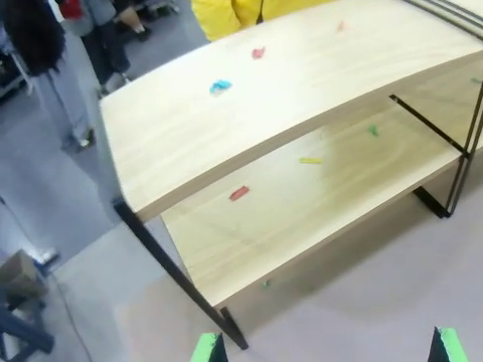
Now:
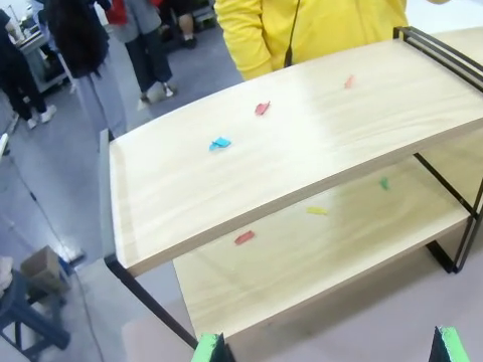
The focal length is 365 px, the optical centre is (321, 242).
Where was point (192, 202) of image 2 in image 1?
[201, 140]
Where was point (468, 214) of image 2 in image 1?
[459, 154]
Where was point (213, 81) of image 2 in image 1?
hidden
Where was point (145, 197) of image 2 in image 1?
[146, 143]
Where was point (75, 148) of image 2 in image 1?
[39, 148]
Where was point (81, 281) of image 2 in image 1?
[58, 280]
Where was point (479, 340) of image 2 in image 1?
[479, 280]
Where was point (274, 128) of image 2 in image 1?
[274, 68]
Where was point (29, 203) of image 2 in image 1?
[0, 207]
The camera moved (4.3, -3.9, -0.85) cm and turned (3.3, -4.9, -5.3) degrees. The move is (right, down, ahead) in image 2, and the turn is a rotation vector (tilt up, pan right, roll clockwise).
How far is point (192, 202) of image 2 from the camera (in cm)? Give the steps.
Match in image 1: (201, 140)
Lens distortion: too large to triangulate
Depth by eye ≈ 29.0 cm
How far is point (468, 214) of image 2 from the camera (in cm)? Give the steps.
Match in image 1: (459, 154)
Lens distortion: too large to triangulate
Depth by eye ≈ 48.5 cm
